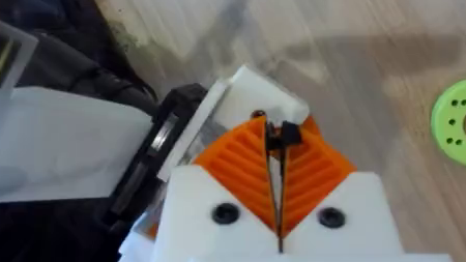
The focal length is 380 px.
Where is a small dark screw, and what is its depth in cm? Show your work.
Location: (226, 213)
Edges: (211, 213), (239, 213)
Apparent size = 239 − 211 = 28 px
Real size ≈ 1.0 cm
Depth = focal length × real size ÷ apparent size = 380 × 1.0 ÷ 28 = 13.6 cm
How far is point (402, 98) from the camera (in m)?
0.393
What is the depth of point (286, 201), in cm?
15.2
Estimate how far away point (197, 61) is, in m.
0.419
